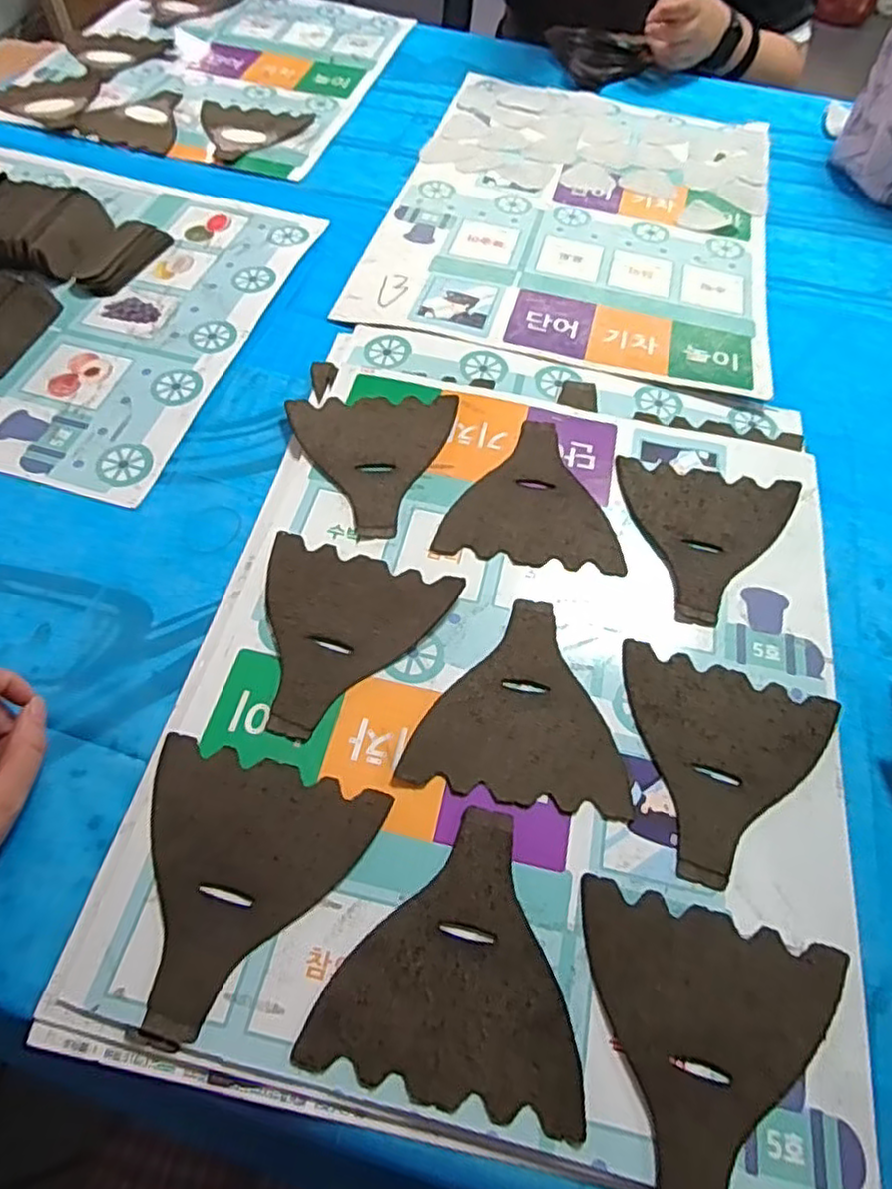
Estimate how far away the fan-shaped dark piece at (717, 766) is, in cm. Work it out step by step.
Edge pixels: (720, 665), (720, 891)
Physical size ≈ 13.3 cm
Size in the image = 891 − 665 = 226 px
Focal length ≈ 670 px
Distance from the camera = focal length × physical size ÷ size in the image = 670 × 13.3 ÷ 226 = 39.4 cm
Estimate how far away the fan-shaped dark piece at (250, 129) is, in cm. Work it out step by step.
Edge pixels: (200, 110), (312, 124)
Physical size ≈ 12.7 cm
Size in the image = √((312 − 200)² + (124 − 110)²) = 113 px
Distance from the camera = focal length × physical size ÷ size in the image = 670 × 12.7 ÷ 113 = 75.3 cm
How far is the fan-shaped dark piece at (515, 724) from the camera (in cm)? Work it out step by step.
Edge pixels: (395, 775), (628, 775)
Physical size ≈ 14.3 cm
Size in the image = 628 − 395 = 233 px
Distance from the camera = focal length × physical size ÷ size in the image = 670 × 14.3 ÷ 233 = 41.1 cm
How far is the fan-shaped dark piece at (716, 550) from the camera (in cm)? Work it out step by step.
Edge pixels: (620, 491), (801, 491)
Physical size ≈ 12.9 cm
Size in the image = 801 − 620 = 181 px
Distance from the camera = focal length × physical size ÷ size in the image = 670 × 12.9 ÷ 181 = 47.8 cm
